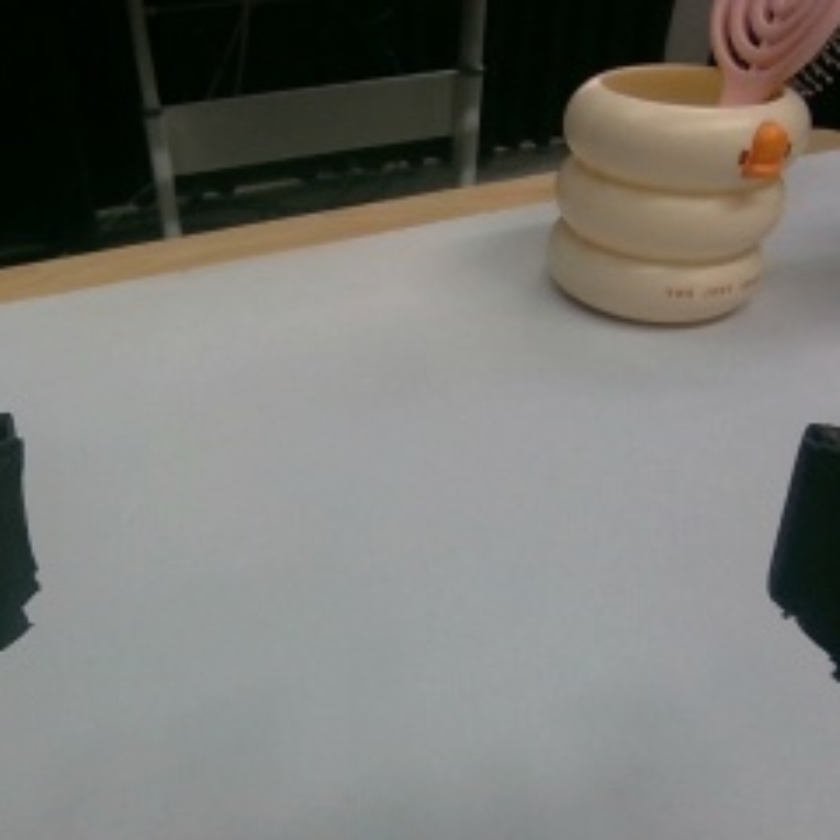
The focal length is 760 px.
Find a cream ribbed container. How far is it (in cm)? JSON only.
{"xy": [670, 169], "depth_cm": 31.2}
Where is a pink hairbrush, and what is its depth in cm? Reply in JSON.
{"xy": [785, 43], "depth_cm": 31.1}
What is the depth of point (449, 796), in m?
0.181
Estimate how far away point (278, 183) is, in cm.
215.9
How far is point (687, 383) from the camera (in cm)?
31.7
